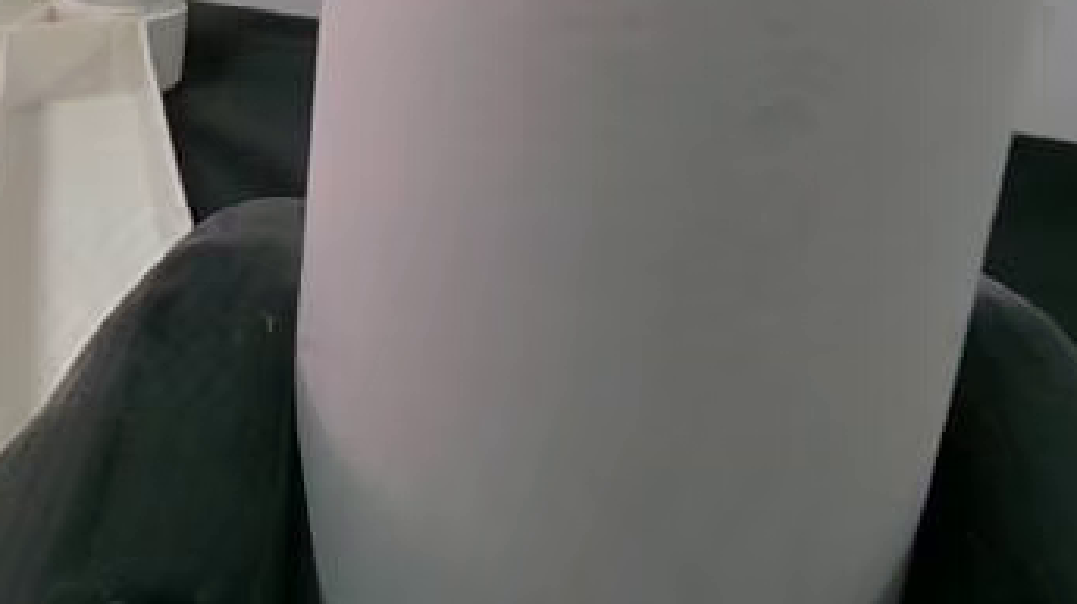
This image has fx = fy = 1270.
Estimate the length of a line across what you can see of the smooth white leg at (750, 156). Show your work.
Real size ~ 3.2 cm
Opposite edges: (318, 123), (996, 176)
Apparent size = sqrt((996 - 318)**2 + (176 - 123)**2) = 680 px
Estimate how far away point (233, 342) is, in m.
0.07
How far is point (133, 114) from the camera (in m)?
0.46
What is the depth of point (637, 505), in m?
0.06
